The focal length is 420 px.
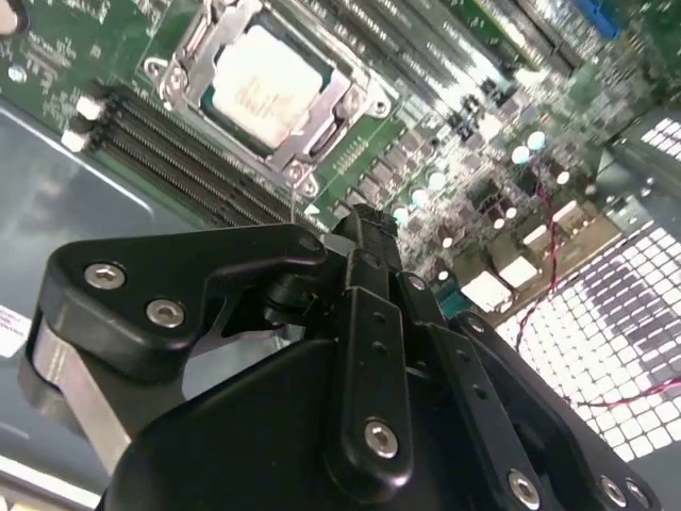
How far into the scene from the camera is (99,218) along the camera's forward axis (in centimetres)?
20.5

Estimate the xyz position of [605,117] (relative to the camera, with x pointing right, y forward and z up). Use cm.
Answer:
(12.7, 19.8, 6.4)

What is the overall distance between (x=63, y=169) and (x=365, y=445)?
21.7 centimetres

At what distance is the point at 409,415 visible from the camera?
70mm

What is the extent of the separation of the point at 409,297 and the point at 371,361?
4.1cm

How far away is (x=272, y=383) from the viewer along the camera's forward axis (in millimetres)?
71

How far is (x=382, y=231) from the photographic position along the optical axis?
0.481 ft

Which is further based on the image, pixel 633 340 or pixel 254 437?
pixel 633 340

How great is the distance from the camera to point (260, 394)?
68 mm

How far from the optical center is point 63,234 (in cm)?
18.6

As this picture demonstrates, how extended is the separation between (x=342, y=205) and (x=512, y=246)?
0.301 ft

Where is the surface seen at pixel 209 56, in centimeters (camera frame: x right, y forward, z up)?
(-5.8, 18.8, 8.8)

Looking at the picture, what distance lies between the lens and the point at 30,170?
0.642ft

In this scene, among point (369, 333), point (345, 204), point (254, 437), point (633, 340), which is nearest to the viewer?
point (254, 437)

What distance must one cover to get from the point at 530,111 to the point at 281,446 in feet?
0.64

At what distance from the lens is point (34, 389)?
0.08 metres

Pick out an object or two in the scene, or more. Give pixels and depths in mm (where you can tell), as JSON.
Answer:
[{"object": "thin wire lever", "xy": [293, 196]}, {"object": "cpu cover", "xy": [183, 55], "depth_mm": 190}]

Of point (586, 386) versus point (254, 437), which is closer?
point (254, 437)
